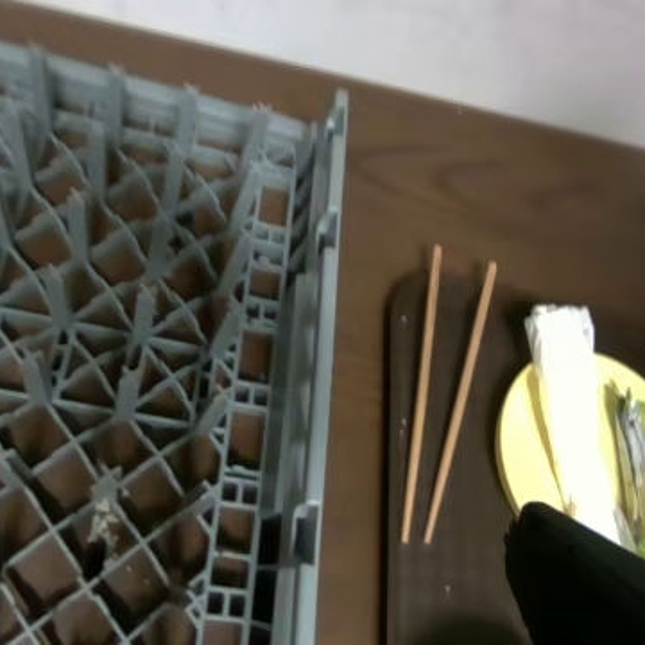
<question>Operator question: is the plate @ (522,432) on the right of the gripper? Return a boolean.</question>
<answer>true</answer>
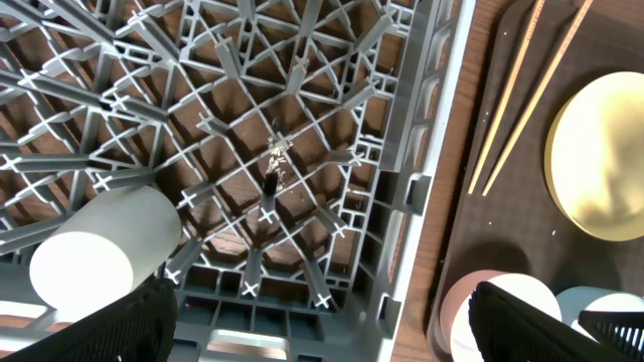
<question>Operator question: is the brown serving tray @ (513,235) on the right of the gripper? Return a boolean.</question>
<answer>true</answer>
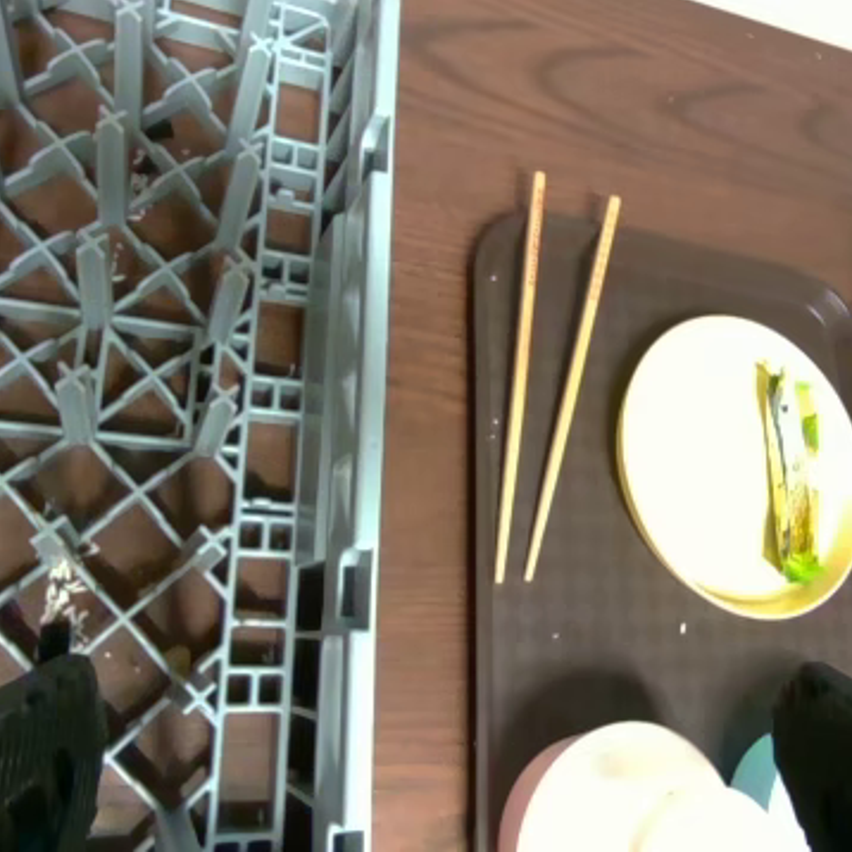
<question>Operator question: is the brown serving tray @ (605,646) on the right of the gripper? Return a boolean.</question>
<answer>true</answer>
